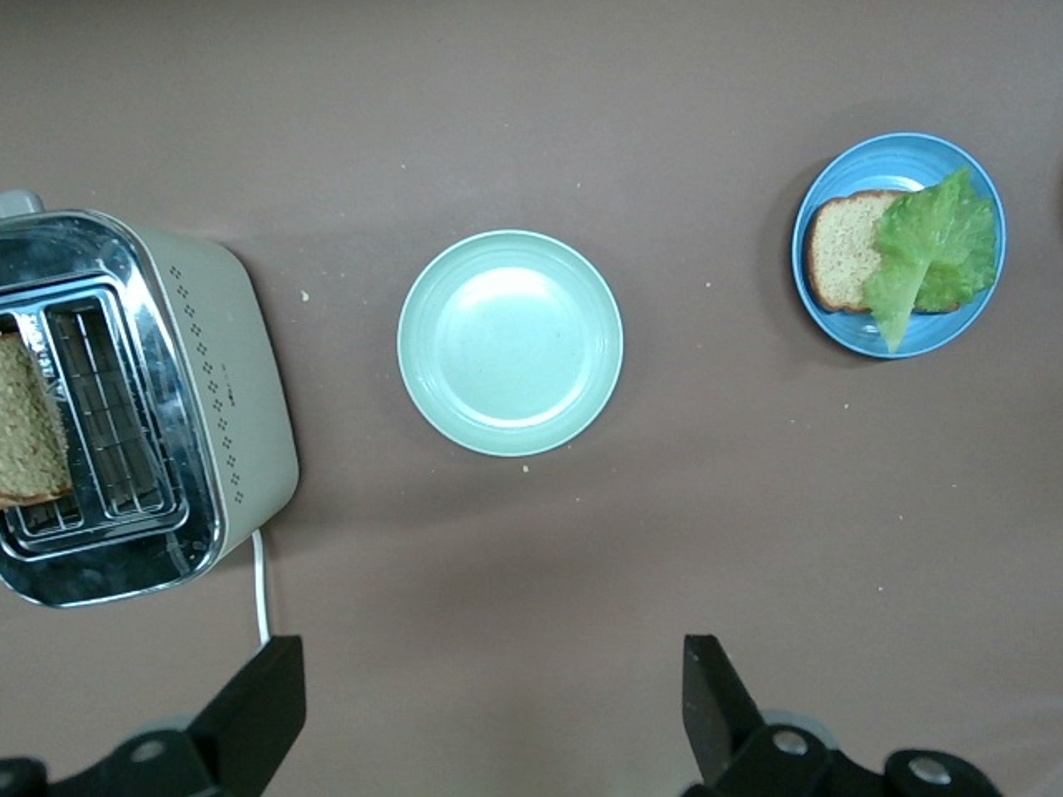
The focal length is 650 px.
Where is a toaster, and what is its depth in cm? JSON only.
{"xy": [138, 319], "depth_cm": 39.5}
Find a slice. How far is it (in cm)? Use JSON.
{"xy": [842, 258], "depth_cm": 57.1}
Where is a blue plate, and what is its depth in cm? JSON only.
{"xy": [909, 161], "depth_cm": 57.7}
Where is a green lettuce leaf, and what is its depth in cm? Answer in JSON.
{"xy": [935, 239], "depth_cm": 55.3}
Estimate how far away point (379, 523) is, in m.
0.606
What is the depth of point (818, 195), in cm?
57.4
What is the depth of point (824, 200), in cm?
57.8
